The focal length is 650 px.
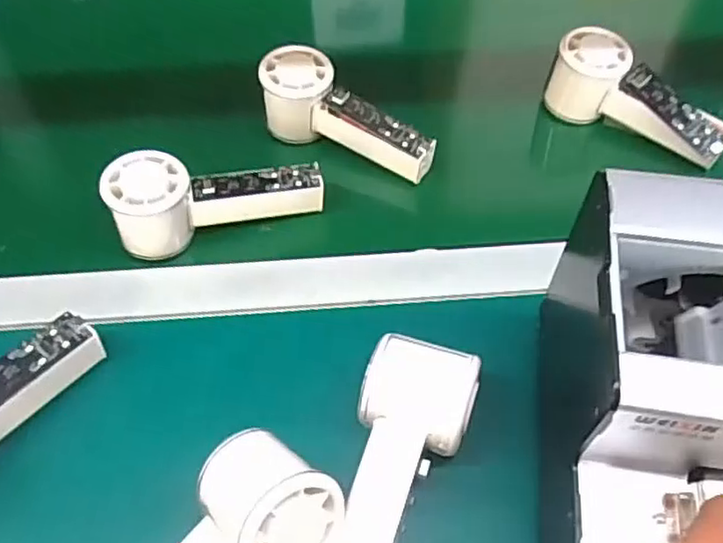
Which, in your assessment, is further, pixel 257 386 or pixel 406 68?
pixel 406 68

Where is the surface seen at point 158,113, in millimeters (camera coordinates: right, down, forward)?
(-292, -226, 937)

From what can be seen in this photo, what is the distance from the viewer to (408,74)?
2.999 feet

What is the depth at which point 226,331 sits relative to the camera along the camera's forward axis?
430mm

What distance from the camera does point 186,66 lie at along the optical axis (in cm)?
89.9

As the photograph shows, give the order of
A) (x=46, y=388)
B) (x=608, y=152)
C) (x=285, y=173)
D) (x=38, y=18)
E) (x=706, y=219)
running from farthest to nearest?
(x=38, y=18)
(x=608, y=152)
(x=285, y=173)
(x=46, y=388)
(x=706, y=219)

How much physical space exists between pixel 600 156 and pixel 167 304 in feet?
1.262

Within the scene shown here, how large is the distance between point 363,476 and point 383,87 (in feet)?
2.235

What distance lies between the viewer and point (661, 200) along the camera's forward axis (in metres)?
0.306

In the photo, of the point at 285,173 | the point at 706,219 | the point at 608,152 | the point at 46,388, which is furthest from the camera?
the point at 608,152

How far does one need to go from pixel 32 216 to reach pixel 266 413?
764mm

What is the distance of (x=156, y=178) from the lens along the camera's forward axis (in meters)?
0.446

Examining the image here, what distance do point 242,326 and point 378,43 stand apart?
0.573 meters

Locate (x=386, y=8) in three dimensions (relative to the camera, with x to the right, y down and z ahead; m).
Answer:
(0.032, -0.343, 0.848)

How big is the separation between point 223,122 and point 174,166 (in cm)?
51.7

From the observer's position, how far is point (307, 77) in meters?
0.509

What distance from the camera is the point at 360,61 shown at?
89.4 centimetres

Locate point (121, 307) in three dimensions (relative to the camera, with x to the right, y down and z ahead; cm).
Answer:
(-15.6, 2.4, 42.5)

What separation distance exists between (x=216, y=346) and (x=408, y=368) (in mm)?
140

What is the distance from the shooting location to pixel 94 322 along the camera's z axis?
40.6 cm

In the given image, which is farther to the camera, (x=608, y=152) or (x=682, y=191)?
(x=608, y=152)

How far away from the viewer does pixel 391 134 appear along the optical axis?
499 millimetres

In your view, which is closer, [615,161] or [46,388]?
[46,388]
